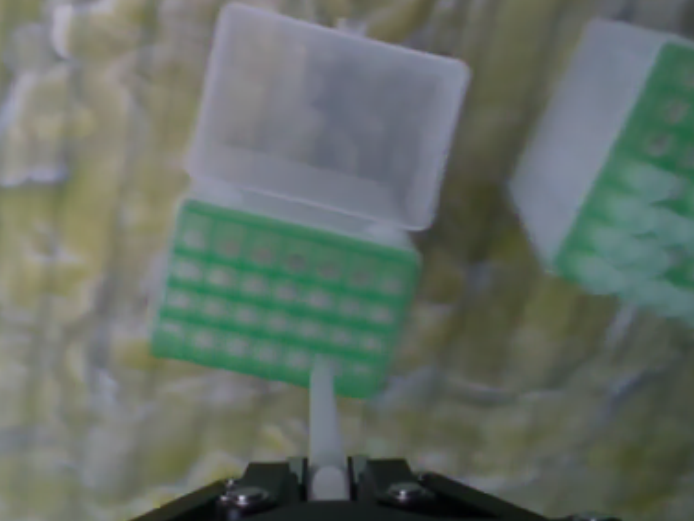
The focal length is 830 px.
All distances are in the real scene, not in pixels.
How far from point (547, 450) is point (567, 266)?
0.814 ft

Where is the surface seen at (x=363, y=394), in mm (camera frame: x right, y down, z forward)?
(9, 72, 447)

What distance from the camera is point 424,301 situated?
572mm

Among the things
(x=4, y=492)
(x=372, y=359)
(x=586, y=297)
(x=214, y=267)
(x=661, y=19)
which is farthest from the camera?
(x=4, y=492)

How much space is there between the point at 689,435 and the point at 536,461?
0.371ft

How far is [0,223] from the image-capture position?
0.54 meters

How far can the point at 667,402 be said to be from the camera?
2.001 ft

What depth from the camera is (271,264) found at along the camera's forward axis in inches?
16.21

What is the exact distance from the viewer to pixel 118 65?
504 mm

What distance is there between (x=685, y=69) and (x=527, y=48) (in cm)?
14.0

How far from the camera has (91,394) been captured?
594mm

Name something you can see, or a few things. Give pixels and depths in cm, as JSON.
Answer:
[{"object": "open-lidded rack", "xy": [282, 302], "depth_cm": 42.1}]

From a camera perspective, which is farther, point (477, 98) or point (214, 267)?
point (477, 98)

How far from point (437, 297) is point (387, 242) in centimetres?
16.3

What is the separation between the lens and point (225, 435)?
0.61 m

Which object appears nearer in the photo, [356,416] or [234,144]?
[234,144]

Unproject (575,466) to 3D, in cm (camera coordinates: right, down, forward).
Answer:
(17.1, 15.4, 63.0)

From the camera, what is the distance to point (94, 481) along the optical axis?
623mm
